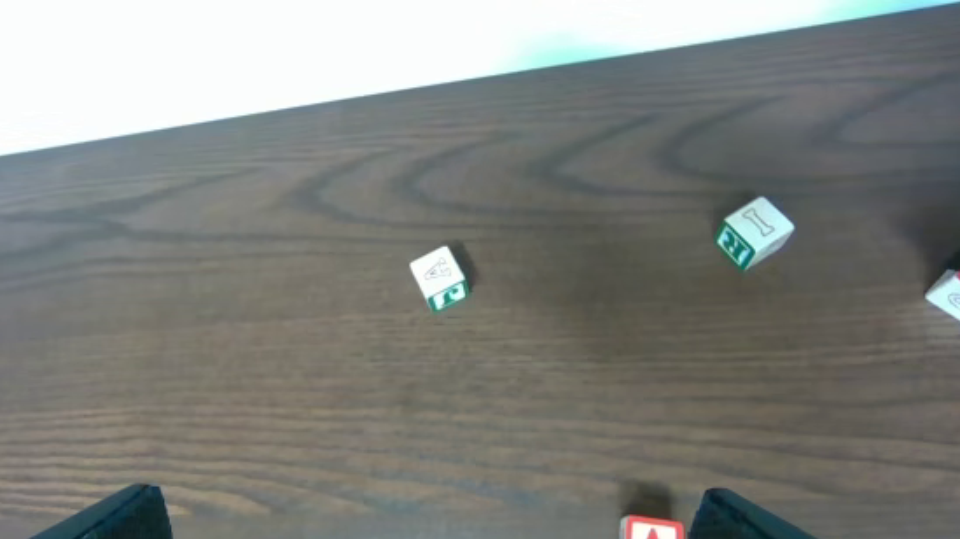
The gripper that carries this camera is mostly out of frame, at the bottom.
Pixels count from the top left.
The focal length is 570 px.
Query: Determine whether the gripper is lined up with the cube at (441,279) to a tolerance of 3 cm. Yes or no?
Result: no
Query: Let me know the depth of the cube at (441,279). Answer in centimeters.
Result: 39.1 cm
Query: distance left right from fingers to the white block at (953,294) (centimeters)?
Result: 31.6 cm to the right
Query: find the forward offset of the white block at (953,294) from the fingertips along the tool axis
Answer in centimeters.
Result: 23.7 cm
